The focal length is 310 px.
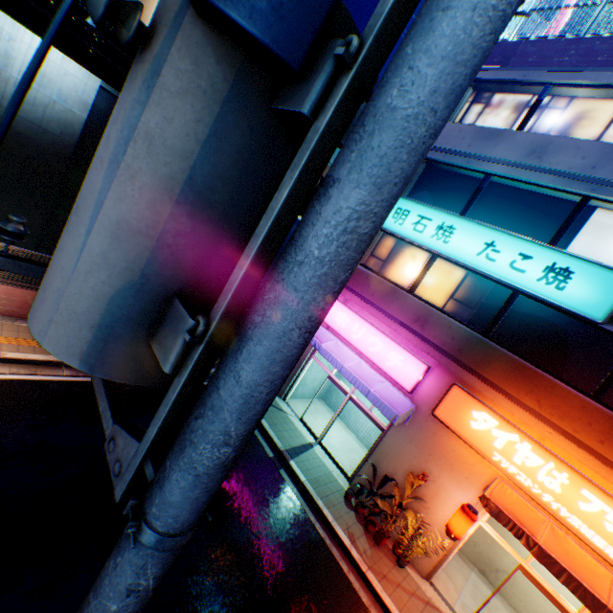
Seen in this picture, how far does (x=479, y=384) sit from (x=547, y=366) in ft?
5.94

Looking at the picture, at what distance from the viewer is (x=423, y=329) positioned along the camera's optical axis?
33.1 feet

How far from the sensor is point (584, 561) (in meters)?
6.82

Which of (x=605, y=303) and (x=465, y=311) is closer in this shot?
(x=605, y=303)

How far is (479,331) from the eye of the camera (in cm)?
965

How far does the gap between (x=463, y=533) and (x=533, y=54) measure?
1448 cm

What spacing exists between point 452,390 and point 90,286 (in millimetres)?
9997

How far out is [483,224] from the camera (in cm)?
953

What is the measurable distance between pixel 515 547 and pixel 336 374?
8.89 meters

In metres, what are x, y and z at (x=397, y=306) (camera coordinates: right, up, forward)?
(3.20, 0.02, 10.85)

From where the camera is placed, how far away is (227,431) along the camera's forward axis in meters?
0.88

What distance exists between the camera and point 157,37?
1022mm

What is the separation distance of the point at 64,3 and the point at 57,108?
68.9 ft

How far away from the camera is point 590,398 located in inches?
290

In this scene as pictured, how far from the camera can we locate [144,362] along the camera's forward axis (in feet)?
4.14

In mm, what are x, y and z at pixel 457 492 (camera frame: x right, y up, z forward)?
(4314, -5328, 8766)

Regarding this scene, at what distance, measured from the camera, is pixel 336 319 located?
1243cm

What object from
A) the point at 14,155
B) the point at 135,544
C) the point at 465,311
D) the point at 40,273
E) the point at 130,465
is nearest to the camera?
the point at 135,544

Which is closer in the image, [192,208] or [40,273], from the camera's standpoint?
[192,208]

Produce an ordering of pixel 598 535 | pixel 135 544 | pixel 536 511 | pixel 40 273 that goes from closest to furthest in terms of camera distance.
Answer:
pixel 135 544, pixel 40 273, pixel 598 535, pixel 536 511

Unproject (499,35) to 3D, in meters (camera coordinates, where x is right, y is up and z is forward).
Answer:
(0.46, 0.64, 0.73)

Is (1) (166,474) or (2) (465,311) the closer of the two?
(1) (166,474)

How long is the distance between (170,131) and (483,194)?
39.1 feet
